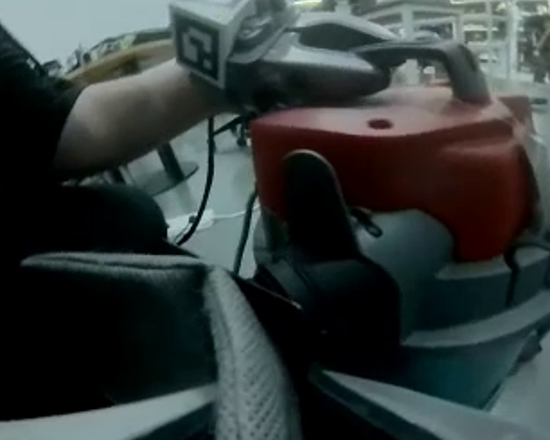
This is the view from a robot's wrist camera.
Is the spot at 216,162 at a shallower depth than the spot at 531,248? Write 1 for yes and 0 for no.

0

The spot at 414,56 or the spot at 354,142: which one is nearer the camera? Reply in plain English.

The spot at 354,142 sits closer.

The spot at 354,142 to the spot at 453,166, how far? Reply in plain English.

roughly 4.8 cm

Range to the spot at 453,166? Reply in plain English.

About 11.0 cm.

